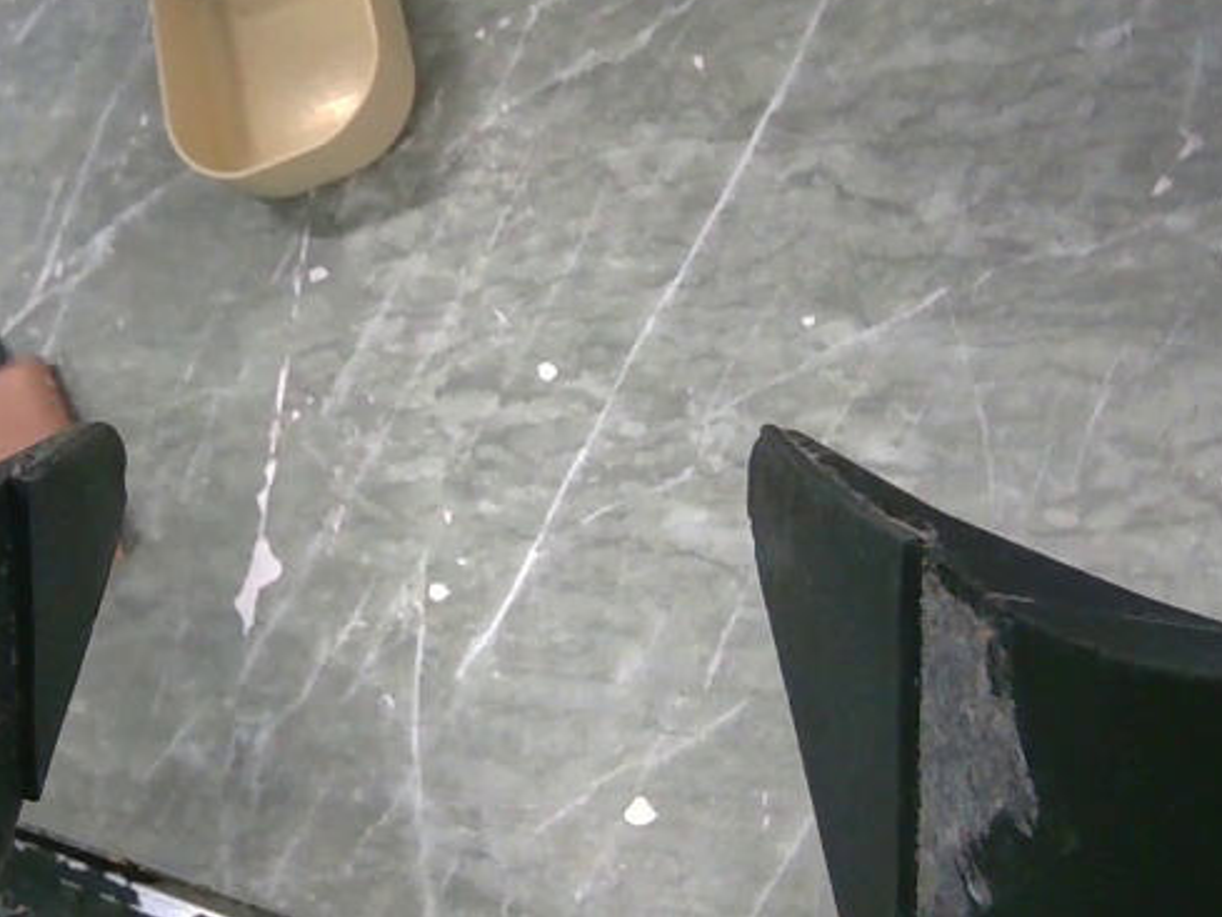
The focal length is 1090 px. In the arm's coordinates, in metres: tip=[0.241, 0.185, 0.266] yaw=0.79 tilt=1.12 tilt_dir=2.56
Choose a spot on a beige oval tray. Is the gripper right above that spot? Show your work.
Beige oval tray: at (283, 48)
Going straight down, the gripper lands at: (746, 513)
Error right in the picture ≈ -0.191 m
Error up in the picture ≈ 0.209 m
Picture right, in the arm's axes = (cos(yaw), sin(yaw)) = (cos(0.79), sin(0.79)) = (0.704, 0.710)
Picture up, in the arm's axes = (-sin(yaw), cos(yaw)) = (-0.710, 0.704)
Move = error right × picture right + error up × picture up = -0.191 × (0.704, 0.710) + 0.209 × (-0.710, 0.704) = (-0.283, 0.012) m
Target = tip + move = (0.241, 0.185) + (-0.283, 0.012) = (-0.042, 0.197) m
Distance to move = √((-0.283)² + 0.012²) = 0.283 m
Lined up (within 0.02 m)? 0.283 ≥ 0.02, so no
